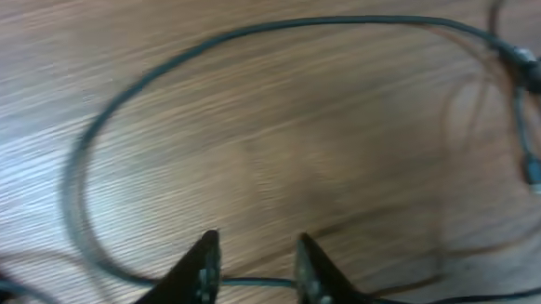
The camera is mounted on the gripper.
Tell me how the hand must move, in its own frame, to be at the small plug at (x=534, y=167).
Right by 19.5 centimeters, down by 3.9 centimeters, forward by 11.2 centimeters

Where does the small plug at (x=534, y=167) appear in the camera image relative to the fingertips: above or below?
Above

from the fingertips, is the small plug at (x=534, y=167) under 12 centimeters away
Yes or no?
No

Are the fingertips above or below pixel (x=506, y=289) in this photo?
Above

